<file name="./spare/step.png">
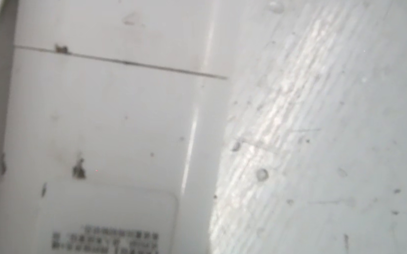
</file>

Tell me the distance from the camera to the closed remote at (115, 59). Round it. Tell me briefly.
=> Maybe 7 cm.
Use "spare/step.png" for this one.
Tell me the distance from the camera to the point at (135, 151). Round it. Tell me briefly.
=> 8 cm.
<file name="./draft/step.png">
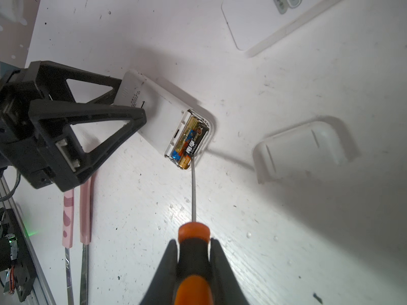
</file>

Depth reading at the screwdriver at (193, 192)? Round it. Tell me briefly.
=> 16 cm or so.
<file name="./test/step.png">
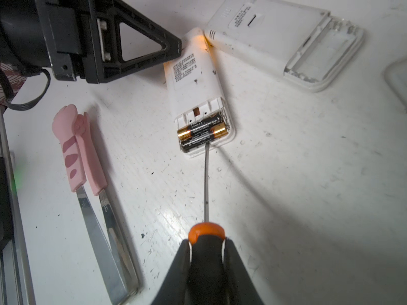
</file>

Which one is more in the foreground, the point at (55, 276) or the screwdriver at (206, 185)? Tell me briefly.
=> The screwdriver at (206, 185), by the look of it.
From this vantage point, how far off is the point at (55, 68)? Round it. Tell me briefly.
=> Looks like 13 cm.
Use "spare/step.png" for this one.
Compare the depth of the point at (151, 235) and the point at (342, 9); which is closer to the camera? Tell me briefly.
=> The point at (151, 235) is nearer the lens.
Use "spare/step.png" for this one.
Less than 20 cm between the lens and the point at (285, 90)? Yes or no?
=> yes
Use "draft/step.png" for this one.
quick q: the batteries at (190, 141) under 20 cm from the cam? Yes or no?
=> yes
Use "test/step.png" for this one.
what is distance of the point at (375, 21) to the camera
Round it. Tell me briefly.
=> I'd say 12 cm.
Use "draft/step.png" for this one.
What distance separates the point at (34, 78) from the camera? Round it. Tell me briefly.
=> About 14 cm from the camera.
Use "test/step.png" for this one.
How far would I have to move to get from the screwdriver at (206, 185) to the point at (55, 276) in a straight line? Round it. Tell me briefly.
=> roughly 21 cm
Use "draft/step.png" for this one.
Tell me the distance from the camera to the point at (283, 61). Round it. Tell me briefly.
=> Close to 14 cm.
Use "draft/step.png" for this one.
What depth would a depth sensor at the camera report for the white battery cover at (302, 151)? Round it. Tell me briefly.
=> Maybe 13 cm.
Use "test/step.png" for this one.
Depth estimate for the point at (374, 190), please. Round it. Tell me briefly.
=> The depth is 10 cm.
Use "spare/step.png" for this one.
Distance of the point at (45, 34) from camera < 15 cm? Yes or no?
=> yes
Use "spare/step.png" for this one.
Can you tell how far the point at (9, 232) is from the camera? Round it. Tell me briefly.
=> The point at (9, 232) sits about 7 cm away.
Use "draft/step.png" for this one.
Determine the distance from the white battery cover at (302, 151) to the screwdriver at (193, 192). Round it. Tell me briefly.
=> Just about 9 cm.
